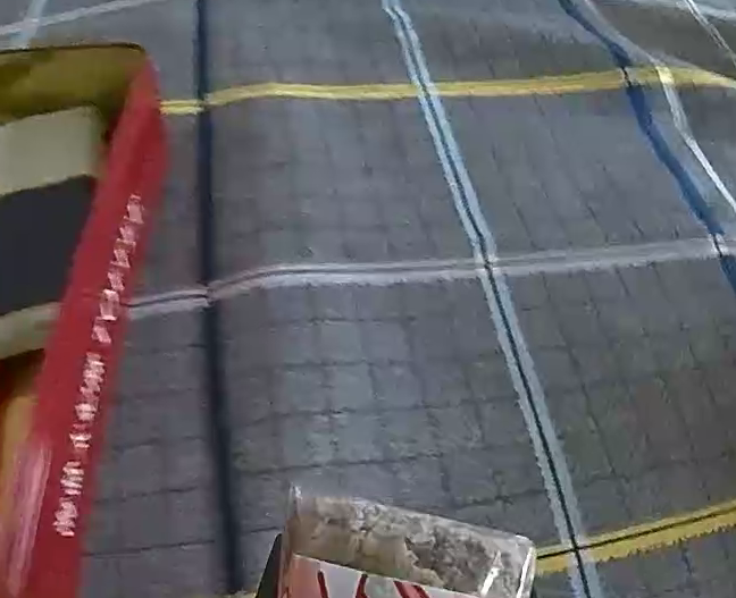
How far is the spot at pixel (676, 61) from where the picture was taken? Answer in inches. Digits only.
13.6

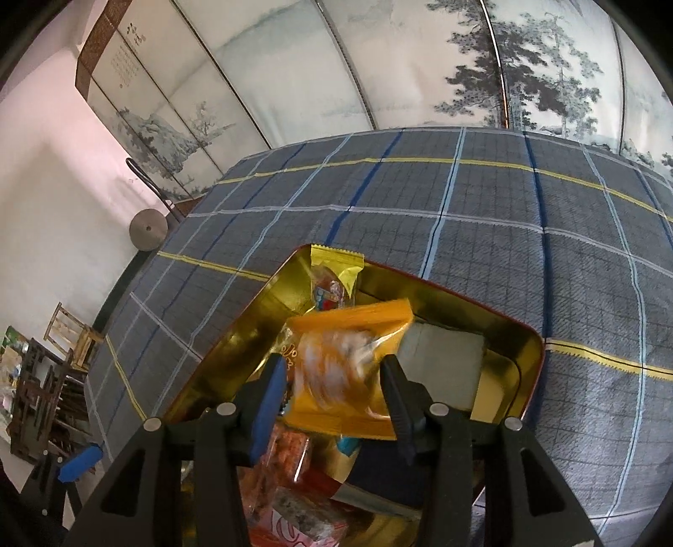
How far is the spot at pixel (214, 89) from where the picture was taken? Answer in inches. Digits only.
31.7

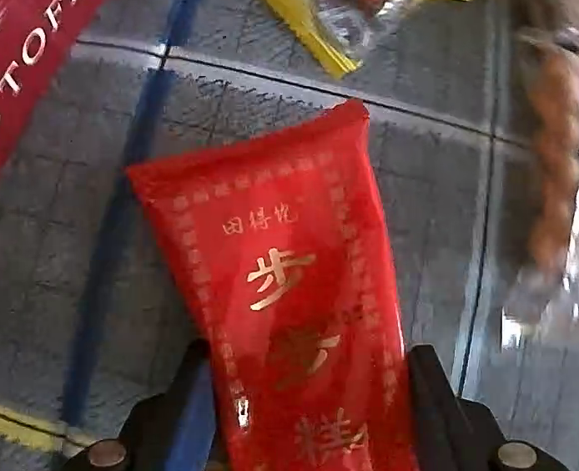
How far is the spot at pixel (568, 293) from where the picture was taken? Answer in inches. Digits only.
5.1

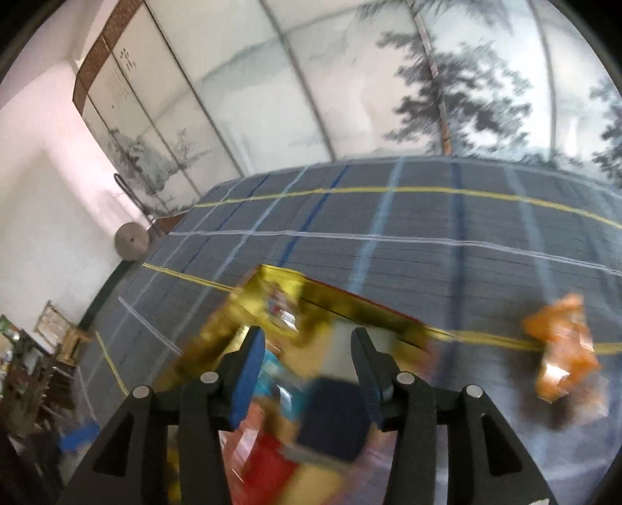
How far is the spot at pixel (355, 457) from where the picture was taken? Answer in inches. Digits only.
4.6

